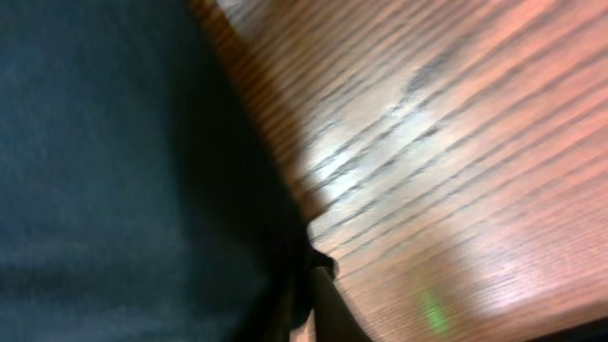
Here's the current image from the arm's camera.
**Question:** Which of point 218,239 and point 157,95 is the camera farther from?
**Answer:** point 218,239

**Question:** In this picture, how far from the camera is point 492,133 in inches? Digits only.
**Answer:** 4.2

**Question:** need distance point 218,239 to point 464,18
Use inches. Digits only.
**Answer:** 4.6

**Question:** Looking at this photo, what's the depth of point 464,18 in inches? Digits only.
**Answer:** 3.4

**Question:** closer one? point 132,287 / point 108,163
**Answer:** point 108,163

**Question:** Depth reading at point 513,98 in inches? Digits only.
**Answer:** 4.0

**Question:** Next, the distance between point 492,133 and point 132,287. Use inches. Digits only.
**Answer:** 6.5

